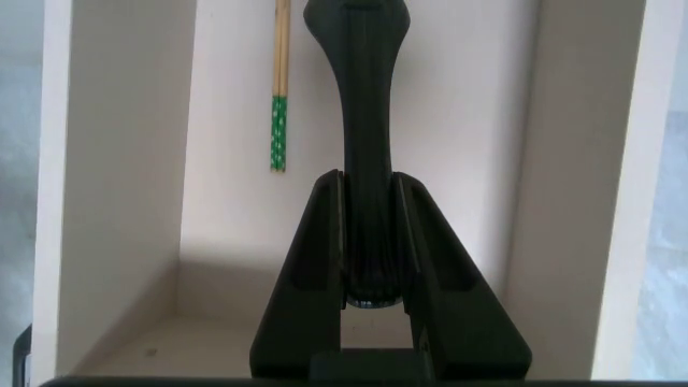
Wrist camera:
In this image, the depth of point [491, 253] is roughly 34.6 cm.
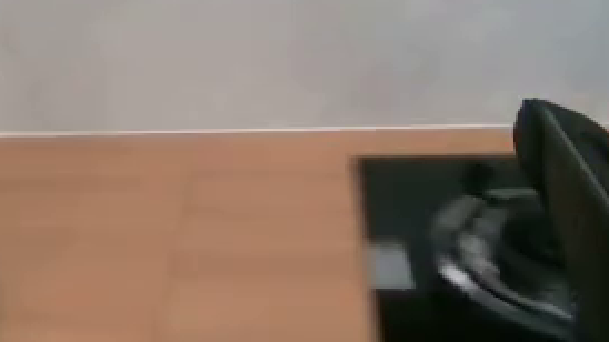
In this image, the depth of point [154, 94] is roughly 92.2 cm.
